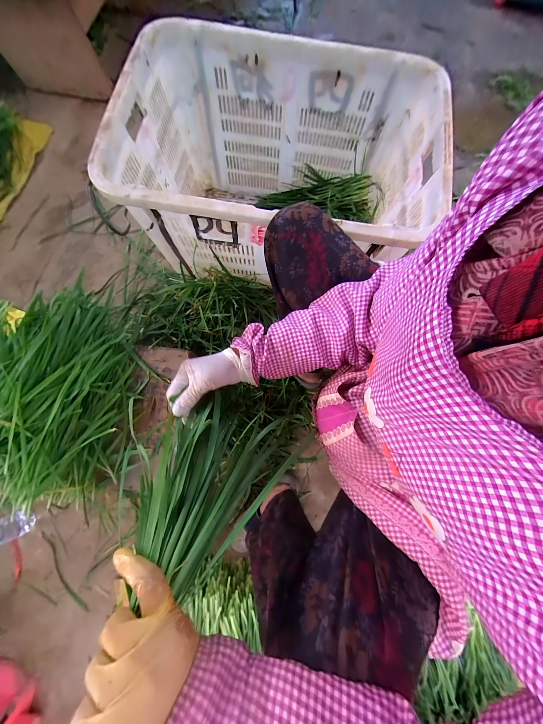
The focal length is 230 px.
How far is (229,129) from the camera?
0.671 m

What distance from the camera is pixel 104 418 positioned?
1.467ft

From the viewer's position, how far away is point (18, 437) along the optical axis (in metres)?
0.380

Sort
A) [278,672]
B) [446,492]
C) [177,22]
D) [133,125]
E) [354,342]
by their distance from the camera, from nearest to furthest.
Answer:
1. [446,492]
2. [278,672]
3. [354,342]
4. [177,22]
5. [133,125]

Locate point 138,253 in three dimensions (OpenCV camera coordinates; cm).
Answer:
(-44.2, -36.0, 76.0)

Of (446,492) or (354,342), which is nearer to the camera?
(446,492)

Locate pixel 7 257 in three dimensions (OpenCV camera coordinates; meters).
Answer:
(-0.867, -0.342, 0.753)

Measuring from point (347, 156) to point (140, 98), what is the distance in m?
0.570

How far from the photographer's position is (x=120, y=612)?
0.191m

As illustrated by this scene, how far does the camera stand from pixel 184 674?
0.601 ft

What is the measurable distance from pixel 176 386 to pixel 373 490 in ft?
1.028

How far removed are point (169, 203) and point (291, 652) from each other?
0.632 m

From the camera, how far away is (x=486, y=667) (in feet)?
1.575

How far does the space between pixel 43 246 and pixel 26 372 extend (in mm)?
670

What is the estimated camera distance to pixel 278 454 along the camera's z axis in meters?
0.657

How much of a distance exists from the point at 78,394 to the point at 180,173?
67.9 cm

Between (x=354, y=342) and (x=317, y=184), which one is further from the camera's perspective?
(x=317, y=184)

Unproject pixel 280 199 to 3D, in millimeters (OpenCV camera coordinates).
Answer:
(31, -548, 773)

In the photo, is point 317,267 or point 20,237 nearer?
point 317,267

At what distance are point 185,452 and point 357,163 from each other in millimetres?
929

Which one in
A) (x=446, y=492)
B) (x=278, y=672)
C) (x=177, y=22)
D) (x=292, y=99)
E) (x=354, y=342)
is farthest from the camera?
(x=292, y=99)

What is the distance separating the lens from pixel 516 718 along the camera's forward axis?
0.486 ft

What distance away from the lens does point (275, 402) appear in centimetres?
69.7
